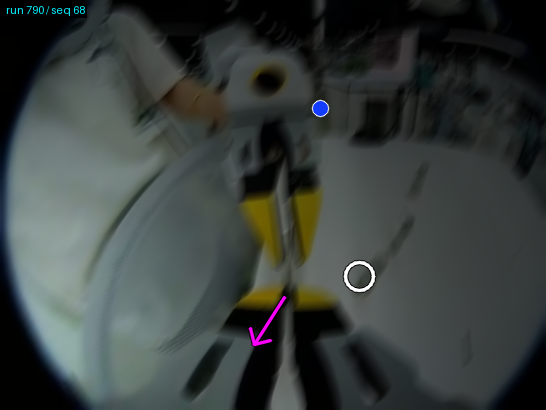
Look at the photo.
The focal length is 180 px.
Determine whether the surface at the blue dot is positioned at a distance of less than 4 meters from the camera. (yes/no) Yes.
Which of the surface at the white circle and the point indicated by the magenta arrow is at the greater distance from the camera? Farther: the surface at the white circle
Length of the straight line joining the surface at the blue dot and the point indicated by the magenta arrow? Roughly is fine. It comes to 3.86 meters.
